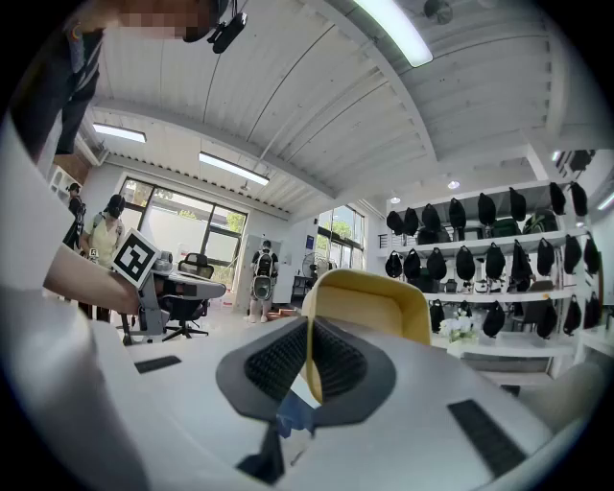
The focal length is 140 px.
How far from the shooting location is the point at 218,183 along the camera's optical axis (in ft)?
9.680

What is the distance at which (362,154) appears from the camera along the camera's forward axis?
6.056 feet

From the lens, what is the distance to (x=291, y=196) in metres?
3.284

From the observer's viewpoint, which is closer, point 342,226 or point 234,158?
point 234,158

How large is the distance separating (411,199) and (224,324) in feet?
22.120

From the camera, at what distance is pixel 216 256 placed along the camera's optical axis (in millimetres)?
3344

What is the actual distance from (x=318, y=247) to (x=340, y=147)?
3.649 m

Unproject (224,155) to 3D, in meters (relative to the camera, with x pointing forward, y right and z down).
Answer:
(2.084, -1.493, -1.583)

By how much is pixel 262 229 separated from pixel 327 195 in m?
2.005

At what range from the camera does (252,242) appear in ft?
10.371

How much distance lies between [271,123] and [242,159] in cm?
98.3

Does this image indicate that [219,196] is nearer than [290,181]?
No

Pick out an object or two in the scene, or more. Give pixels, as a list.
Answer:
- yellow container (373, 305)

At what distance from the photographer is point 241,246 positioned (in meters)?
3.464

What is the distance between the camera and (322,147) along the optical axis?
1.821m

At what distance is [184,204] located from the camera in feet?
9.433

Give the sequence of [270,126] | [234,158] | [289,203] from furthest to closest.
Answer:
[289,203], [234,158], [270,126]

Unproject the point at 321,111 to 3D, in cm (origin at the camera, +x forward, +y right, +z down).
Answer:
(129.2, 13.4, -152.7)
